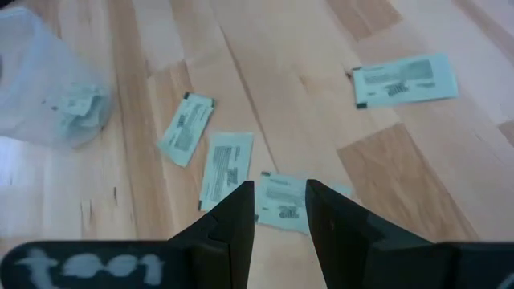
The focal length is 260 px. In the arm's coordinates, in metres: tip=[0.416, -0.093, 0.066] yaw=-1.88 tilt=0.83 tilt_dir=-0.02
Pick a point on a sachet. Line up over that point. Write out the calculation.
Sachet: pixel (283, 200)
Where the gripper would land: (306, 219)
Offset right in the picture ≈ -0.015 m
Offset up in the picture ≈ 0.013 m
Picture right, in the arm's axes = (cos(yaw), sin(yaw)) = (cos(-1.88), sin(-1.88)) = (-0.304, -0.953)
Picture up, in the arm's axes = (-sin(yaw), cos(yaw)) = (0.953, -0.304)
Move = offset right × picture right + offset up × picture up = -0.015 × (-0.304, -0.953) + 0.013 × (0.953, -0.304) = (0.017, 0.010) m
Goal = tip + move = (0.416, -0.093) + (0.017, 0.010) = (0.433, -0.083) m
Distance to move = √(0.017² + 0.010²) = 0.01972 m
Lined up already (within 0.02 m)? 0.01972 < 0.02, so yes
